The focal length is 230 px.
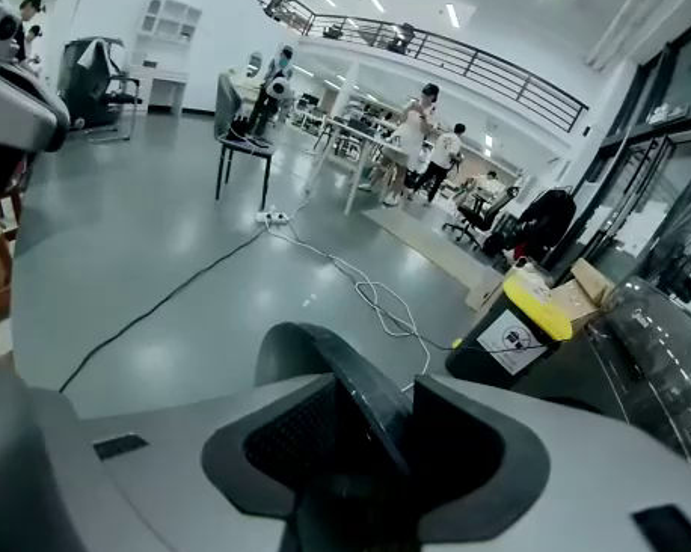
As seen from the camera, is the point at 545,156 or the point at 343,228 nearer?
the point at 343,228

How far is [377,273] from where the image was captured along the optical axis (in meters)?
1.563

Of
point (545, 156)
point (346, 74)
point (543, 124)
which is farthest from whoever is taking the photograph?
point (346, 74)

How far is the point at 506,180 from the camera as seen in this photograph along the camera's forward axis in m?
4.614

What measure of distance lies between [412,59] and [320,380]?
6304 millimetres

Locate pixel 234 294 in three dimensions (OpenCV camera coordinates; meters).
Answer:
(-0.489, 0.085, 0.976)

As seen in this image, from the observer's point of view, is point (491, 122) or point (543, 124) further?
point (491, 122)

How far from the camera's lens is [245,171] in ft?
6.850

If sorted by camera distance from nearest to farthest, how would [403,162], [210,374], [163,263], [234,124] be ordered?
[210,374] → [163,263] → [234,124] → [403,162]

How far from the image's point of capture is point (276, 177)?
7.520 ft

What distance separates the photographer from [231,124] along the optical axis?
1276 millimetres

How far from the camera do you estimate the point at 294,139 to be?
14.975 ft

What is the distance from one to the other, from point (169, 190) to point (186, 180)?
0.250m

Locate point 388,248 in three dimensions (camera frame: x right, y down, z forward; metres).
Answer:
(0.372, -0.243, 1.951)

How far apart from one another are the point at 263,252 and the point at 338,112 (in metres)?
5.448

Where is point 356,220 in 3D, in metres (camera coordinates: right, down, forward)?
(0.103, -0.532, 2.166)

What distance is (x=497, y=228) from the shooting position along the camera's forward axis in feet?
11.216

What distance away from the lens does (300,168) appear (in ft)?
9.498

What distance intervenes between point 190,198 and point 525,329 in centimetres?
205.2

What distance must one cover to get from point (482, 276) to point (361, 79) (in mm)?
5678

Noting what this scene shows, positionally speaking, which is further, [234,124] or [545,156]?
[545,156]

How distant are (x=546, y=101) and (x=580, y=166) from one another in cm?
192.3

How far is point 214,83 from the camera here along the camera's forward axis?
3154 mm
